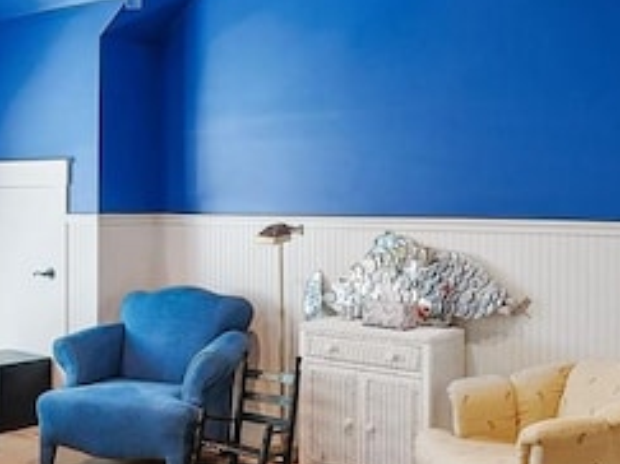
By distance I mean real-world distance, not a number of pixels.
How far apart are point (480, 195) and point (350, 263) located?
75cm

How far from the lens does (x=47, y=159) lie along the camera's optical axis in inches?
210

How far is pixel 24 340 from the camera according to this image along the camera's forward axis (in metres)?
5.50

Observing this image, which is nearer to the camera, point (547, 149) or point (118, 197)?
point (547, 149)

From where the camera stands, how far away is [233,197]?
202 inches

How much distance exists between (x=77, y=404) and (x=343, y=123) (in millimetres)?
1958

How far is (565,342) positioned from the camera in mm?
4139

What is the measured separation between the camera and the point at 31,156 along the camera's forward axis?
541 centimetres

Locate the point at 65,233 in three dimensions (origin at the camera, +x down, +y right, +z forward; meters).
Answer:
(0.01, -1.49, 5.28)

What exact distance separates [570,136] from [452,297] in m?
0.87

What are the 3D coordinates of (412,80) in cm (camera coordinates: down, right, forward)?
(-75, 48, 450)

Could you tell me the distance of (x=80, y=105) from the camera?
5188mm

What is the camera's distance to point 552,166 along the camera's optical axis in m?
4.16

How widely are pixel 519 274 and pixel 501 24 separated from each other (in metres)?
1.14

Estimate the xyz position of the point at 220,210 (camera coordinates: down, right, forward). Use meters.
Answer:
(-0.13, -0.53, 5.19)

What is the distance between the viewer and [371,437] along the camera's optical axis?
4.18m

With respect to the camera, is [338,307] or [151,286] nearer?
[338,307]

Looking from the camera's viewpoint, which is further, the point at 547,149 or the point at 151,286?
the point at 151,286

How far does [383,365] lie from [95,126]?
7.24 feet

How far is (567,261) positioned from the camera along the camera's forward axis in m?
4.12

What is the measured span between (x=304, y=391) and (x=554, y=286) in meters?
1.23
